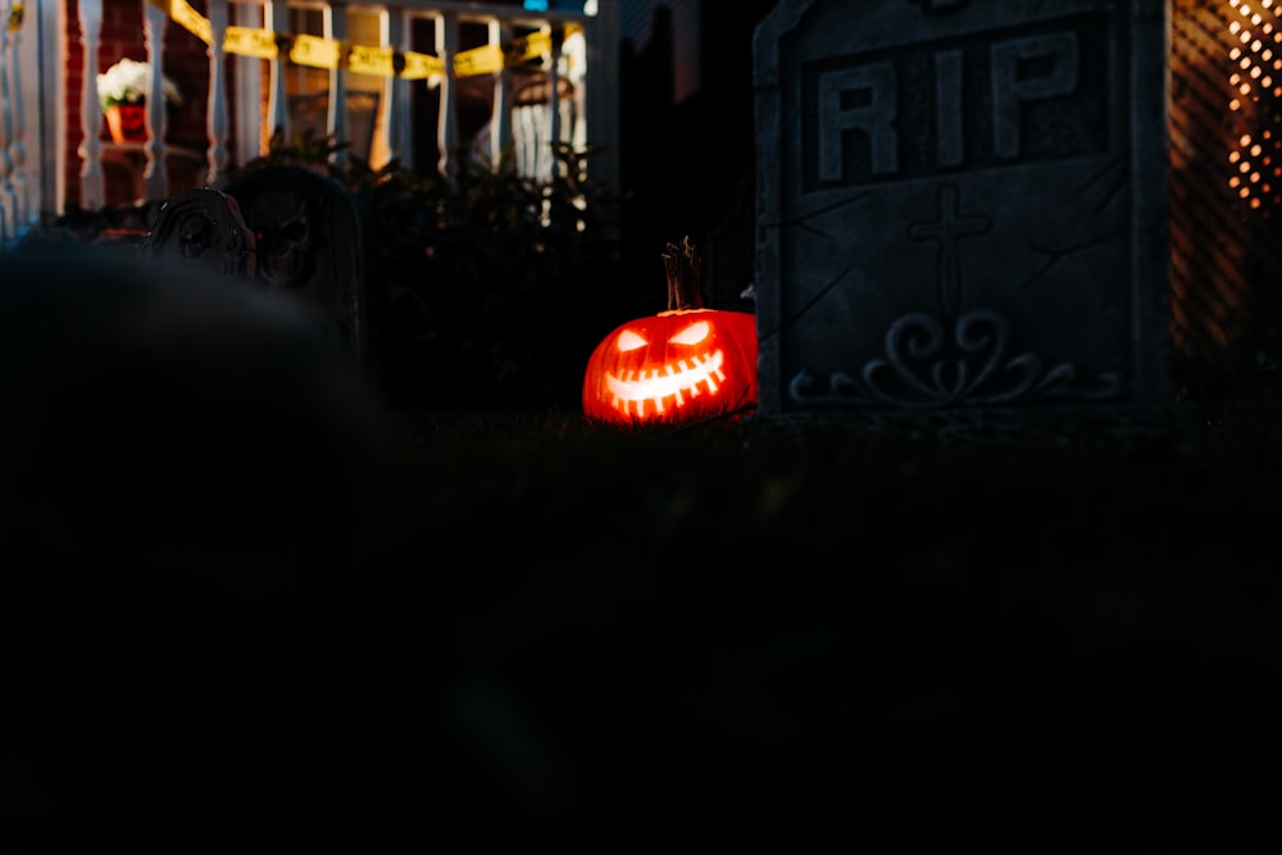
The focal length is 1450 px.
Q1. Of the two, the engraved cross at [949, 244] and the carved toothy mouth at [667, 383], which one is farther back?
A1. carved toothy mouth

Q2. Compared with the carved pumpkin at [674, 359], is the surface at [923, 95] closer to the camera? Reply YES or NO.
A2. YES.

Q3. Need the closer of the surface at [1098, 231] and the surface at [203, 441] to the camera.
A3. surface at [203, 441]

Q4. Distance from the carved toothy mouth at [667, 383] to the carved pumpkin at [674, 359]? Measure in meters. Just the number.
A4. 0.04

